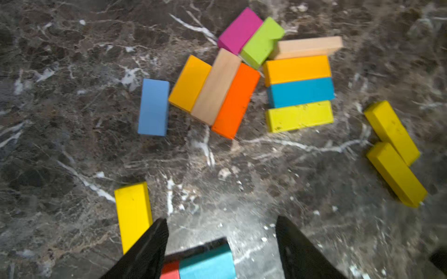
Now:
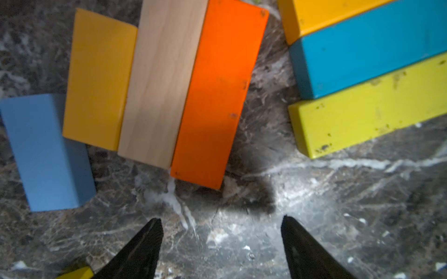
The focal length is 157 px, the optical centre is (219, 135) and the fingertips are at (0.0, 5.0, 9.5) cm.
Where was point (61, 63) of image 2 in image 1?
[168, 71]
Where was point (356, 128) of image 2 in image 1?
[291, 123]
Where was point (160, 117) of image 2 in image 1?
[213, 101]
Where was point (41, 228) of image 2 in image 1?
[124, 151]
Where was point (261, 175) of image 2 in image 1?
[250, 142]
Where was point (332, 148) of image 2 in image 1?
[282, 129]
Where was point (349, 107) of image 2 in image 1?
[288, 113]
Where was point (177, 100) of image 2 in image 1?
[221, 96]
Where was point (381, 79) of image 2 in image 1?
[299, 105]
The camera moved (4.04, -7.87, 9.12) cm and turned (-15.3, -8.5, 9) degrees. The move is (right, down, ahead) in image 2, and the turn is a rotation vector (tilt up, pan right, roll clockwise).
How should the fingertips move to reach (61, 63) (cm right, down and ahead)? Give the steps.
Same point in image 1: (168, 71)
Lens distortion: small
Without the rotation = (168, 71) rotated by (15.3, 8.5, -9) degrees = (173, 28)
Disparity in x = 173 - 61 = 112 px
Pixels from centre = 173 - 219 = -46 px
Depth = (focal length * move right - pixels from centre * move ahead) / disparity = (157 * 4.04 - (-46) * 9.12) / 112 = (634.28 - (-419.52)) / 112 = 1053.8 / 112 = 9.4 cm
Right of the camera ≈ -9.5 cm
Down from the camera ≈ -4.1 cm
Offset = (right, down, depth) - fingertips = (-9.5, -4.1, 9.4) - (0.0, 5.0, 9.5) = (-9.5, -9.1, -0.1) cm
Between the fingers? no
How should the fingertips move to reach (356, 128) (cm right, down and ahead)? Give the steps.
Same point in image 1: (291, 123)
Lens distortion: small
Without the rotation = (291, 123) rotated by (15.3, 8.5, -9) degrees = (321, 60)
Disparity in y = 60 - 128 = -68 px
Pixels from centre = 60 - 135 = -75 px
Depth = (focal length * move down - pixels from centre * move ahead) / disparity = (157 * (-7.87) - (-75) * 9.12) / (-68) = (-1235.59 - (-684)) / (-68) = -551.59 / (-68) = 8.1 cm
Right of the camera = (x - centre x) * depth / focal length = (356 - 219) * 8.1 / 157 = 7.1 cm
Down from the camera = (y - centre y) * depth / focal length = (128 - 135) * 8.1 / 157 = -0.4 cm
Offset = (right, down, depth) - fingertips = (7.1, -0.4, 8.1) - (0.0, 5.0, 9.5) = (7.1, -5.4, -1.4) cm
Between the fingers? no
